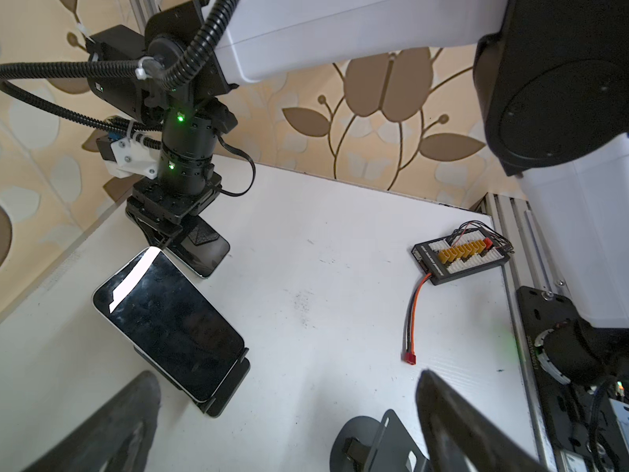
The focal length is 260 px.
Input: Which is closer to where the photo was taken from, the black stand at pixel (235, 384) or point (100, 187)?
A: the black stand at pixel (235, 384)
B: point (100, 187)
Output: A
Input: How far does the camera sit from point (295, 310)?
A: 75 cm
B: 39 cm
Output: B
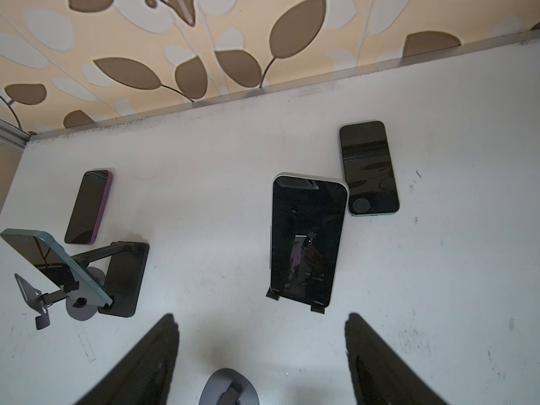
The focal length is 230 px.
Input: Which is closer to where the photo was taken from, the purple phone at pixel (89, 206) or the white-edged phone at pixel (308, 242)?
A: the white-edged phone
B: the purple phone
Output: A
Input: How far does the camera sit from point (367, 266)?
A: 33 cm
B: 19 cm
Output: A
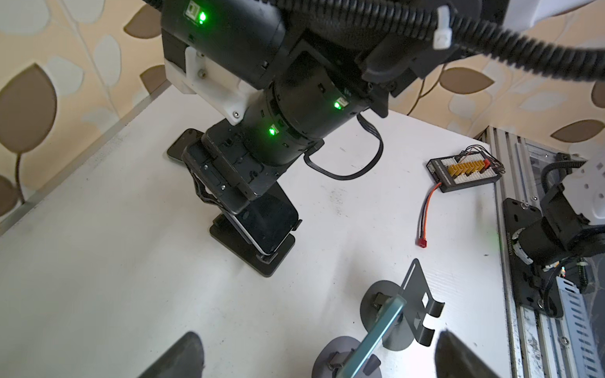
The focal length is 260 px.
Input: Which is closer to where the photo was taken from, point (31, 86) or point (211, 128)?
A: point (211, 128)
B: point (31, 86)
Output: A
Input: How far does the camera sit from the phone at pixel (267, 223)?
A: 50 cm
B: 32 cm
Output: B
